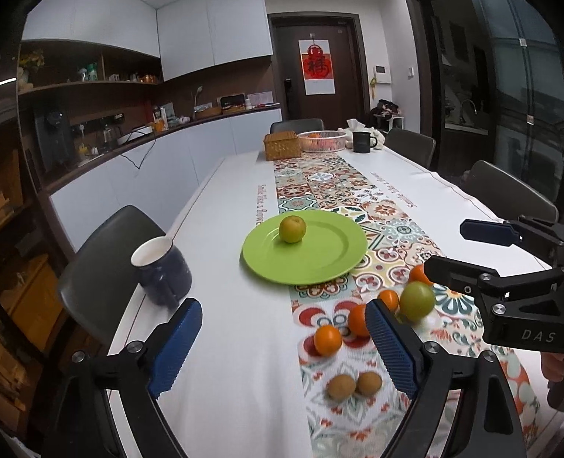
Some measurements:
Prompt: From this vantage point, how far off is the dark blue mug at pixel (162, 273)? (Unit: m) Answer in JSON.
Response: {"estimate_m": 0.294}

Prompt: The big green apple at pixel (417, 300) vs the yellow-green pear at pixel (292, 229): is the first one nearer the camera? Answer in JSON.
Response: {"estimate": true}

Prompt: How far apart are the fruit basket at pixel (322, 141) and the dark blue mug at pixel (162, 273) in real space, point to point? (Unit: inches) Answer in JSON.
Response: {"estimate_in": 35.9}

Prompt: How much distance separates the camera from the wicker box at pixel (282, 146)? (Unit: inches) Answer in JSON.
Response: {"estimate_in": 37.9}

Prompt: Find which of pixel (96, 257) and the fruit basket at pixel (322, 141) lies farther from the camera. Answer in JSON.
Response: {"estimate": "fruit basket at pixel (322, 141)"}

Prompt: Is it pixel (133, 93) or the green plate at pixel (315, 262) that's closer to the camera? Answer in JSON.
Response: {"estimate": "green plate at pixel (315, 262)"}

